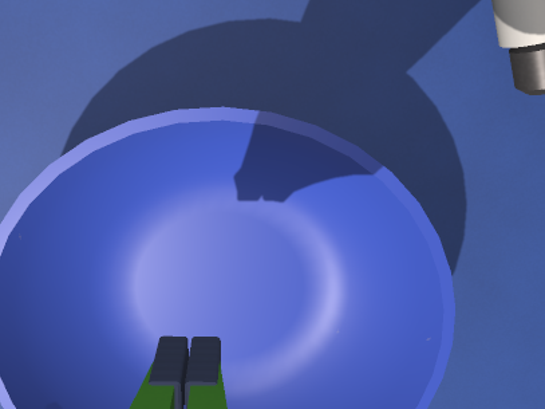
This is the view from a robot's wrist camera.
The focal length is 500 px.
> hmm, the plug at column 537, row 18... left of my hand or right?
Looks like right.
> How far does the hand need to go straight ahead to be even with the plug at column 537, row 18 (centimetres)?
2.9 cm along the approach axis.
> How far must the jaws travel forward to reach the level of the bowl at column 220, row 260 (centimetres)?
It's 4.2 cm.
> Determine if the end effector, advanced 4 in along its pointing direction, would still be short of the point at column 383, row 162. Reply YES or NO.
NO
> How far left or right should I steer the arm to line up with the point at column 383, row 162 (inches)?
Best guess: 2.1 in right.
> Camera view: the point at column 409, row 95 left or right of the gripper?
Right, as far as I can tell.
